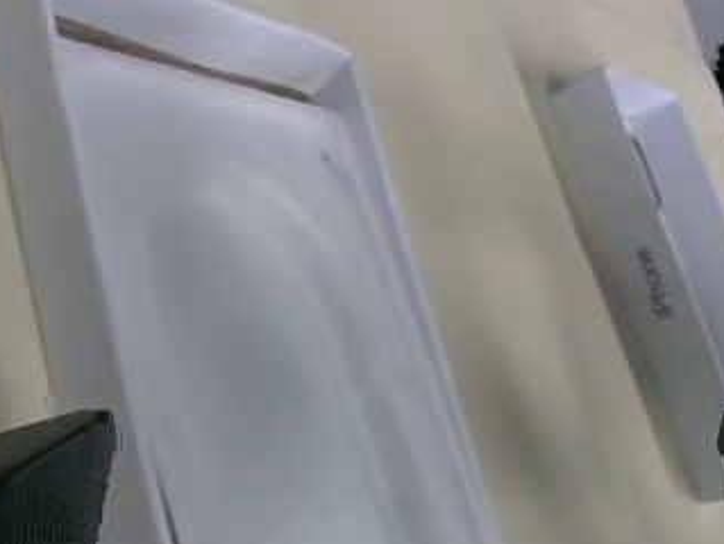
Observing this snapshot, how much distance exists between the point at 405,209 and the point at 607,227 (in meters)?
0.145

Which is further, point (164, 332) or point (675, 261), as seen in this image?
point (675, 261)

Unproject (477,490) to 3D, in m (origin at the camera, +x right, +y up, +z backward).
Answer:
(0.028, -0.054, -0.217)

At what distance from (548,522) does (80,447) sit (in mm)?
195

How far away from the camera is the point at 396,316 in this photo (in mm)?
222

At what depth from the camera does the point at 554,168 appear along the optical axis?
14.60 inches

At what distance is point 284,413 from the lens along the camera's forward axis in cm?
18.6

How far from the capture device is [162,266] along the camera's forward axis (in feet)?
0.574

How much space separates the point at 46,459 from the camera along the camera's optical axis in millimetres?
79

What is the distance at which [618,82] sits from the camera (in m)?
0.407

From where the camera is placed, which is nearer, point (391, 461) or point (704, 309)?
point (391, 461)

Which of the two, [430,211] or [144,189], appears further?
[430,211]

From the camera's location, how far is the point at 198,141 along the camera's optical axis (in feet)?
0.652

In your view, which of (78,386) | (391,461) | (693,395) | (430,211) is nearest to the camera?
(78,386)

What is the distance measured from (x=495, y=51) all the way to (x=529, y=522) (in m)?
0.199

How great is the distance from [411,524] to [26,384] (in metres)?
0.097

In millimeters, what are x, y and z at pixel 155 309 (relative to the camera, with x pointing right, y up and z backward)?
(-39, -7, -169)

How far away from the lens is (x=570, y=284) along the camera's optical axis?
0.339 m

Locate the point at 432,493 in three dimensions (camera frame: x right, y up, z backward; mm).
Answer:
(17, -53, -209)

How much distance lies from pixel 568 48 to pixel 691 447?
0.197 m

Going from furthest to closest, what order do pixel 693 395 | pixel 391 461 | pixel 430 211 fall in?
pixel 693 395 > pixel 430 211 > pixel 391 461

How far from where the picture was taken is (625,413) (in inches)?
13.01

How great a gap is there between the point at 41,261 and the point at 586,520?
0.195 meters
